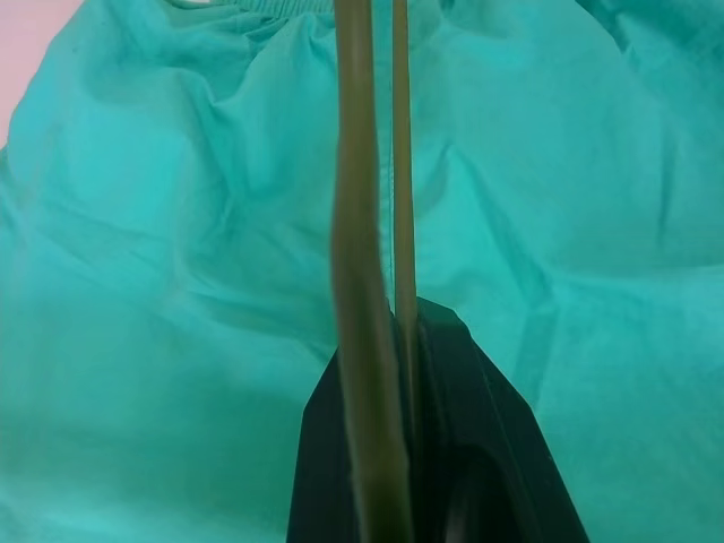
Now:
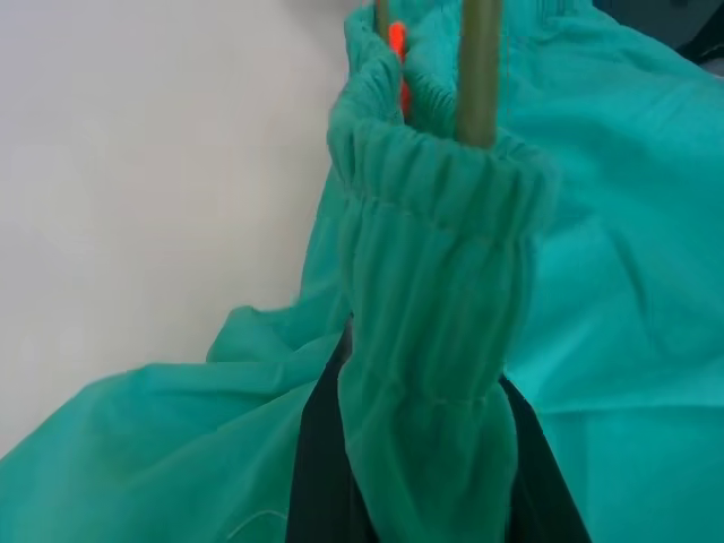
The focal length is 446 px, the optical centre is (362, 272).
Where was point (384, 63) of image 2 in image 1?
out of view
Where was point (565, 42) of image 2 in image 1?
out of view
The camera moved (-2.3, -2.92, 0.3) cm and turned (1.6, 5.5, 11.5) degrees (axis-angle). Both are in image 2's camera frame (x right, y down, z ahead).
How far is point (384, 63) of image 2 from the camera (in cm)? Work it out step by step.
Same point in image 1: out of view, so can't triangulate
Depth ≈ 7.8 cm
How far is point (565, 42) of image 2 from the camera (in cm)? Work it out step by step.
Same point in image 1: out of view, so can't triangulate
Depth ≈ 16.9 cm
